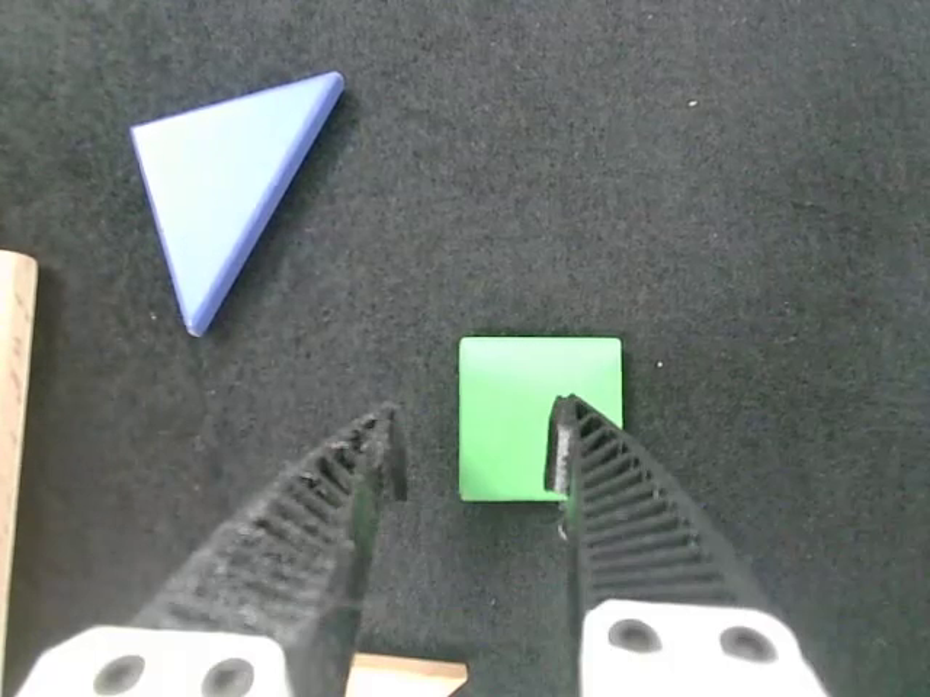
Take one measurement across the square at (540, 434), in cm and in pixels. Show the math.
Physical size ≈ 3.6 cm
Endpoints: (540, 337), (540, 501)
Size in pixels = 501 - 337 = 164 px
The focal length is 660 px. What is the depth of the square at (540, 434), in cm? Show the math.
Distance = focal length × physical size / size in pixels = 660 × 3.6 / 164 = 14.5 cm
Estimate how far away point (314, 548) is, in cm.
9.1
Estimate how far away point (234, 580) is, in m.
0.086
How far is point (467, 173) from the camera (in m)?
0.156
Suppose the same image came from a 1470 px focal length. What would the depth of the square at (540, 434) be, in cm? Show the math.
Distance = focal length × physical size / size in pixels = 1470 × 3.6 / 164 = 32.3 cm
